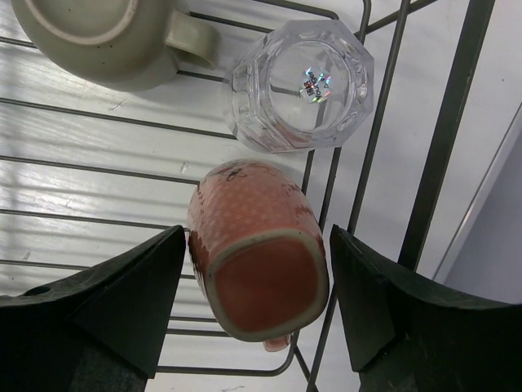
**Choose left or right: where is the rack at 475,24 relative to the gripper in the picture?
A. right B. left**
A

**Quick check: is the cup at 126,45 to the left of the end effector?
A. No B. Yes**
B

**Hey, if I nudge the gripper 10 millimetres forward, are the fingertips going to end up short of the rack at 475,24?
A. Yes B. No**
A

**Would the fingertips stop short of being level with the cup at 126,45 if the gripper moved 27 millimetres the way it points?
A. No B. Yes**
B

